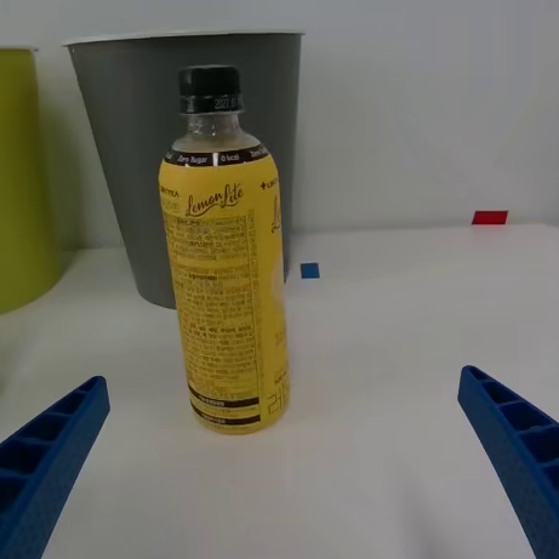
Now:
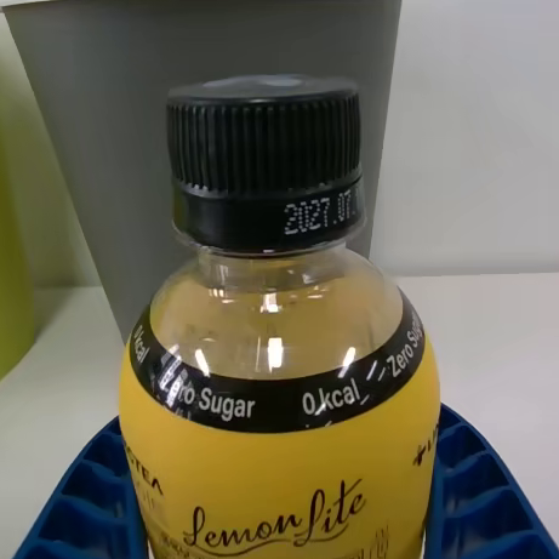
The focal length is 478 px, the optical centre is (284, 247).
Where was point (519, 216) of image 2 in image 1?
[409, 187]
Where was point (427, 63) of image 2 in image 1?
[333, 80]
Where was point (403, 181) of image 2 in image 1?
[323, 162]
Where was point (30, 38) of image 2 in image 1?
[86, 61]
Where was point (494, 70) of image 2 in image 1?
[379, 84]
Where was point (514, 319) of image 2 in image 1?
[403, 255]
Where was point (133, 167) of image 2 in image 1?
[144, 133]
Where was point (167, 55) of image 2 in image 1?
[165, 69]
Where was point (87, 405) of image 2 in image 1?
[104, 309]
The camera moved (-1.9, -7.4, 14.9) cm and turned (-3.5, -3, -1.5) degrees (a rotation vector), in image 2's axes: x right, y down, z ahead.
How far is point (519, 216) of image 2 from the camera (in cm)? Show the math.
Same point in image 1: (409, 187)
Lens distortion: small
Without the rotation = (409, 187) rotated by (3.5, 3, 1.5) degrees = (439, 160)
Disparity in x = 439 - 519 = -80 px
Pixels from centre = 439 - 284 = 155 px
Depth = (focal length * move right - pixels from centre * move ahead) / disparity = (478 * (-1.9) - 155 * 14.9) / (-80) = (-908.2 - 2309.5) / (-80) = -3217.7 / (-80) = 40.2 cm
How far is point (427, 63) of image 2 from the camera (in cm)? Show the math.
Same point in image 1: (333, 80)
Lens distortion: small
Without the rotation = (333, 80) rotated by (3.5, 3, 1.5) degrees = (365, 47)
Disparity in x = 365 - 427 = -62 px
Pixels from centre = 365 - 284 = 81 px
Depth = (focal length * move right - pixels from centre * move ahead) / disparity = (478 * (-1.9) - 81 * 14.9) / (-62) = (-908.2 - 1206.9) / (-62) = -2115.1 / (-62) = 34.1 cm
